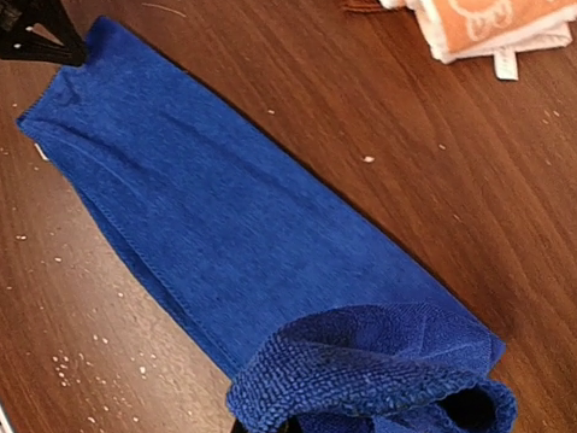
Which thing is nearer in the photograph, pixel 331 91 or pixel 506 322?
pixel 506 322

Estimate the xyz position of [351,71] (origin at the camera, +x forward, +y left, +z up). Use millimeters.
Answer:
(289, -47, 107)

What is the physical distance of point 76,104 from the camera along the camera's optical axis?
32.1 centimetres

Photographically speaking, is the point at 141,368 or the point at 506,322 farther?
the point at 141,368

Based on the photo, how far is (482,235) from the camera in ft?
0.850

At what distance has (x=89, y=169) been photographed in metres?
0.313

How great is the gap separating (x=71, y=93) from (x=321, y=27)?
0.746 feet

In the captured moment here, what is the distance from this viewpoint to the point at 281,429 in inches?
3.19

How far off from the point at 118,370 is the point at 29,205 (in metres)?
0.173

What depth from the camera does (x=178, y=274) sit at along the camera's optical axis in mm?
288

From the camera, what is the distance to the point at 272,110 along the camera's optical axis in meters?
0.295

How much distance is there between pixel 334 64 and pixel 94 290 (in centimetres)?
25.9

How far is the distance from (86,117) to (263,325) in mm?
231

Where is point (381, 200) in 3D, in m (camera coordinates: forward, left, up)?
(0.274, -0.063, 0.011)

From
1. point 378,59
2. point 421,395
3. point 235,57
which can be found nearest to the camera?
point 421,395

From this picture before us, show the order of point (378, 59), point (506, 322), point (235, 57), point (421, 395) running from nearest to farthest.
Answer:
point (421, 395)
point (506, 322)
point (378, 59)
point (235, 57)

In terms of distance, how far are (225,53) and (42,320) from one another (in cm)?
27.9

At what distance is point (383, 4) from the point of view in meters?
0.262

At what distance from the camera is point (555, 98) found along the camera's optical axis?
260 millimetres

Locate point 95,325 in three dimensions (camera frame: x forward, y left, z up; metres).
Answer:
(0.298, 0.155, -0.089)

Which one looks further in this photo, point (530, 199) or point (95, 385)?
point (95, 385)

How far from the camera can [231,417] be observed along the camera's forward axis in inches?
10.68

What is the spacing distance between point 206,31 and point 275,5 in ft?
0.202
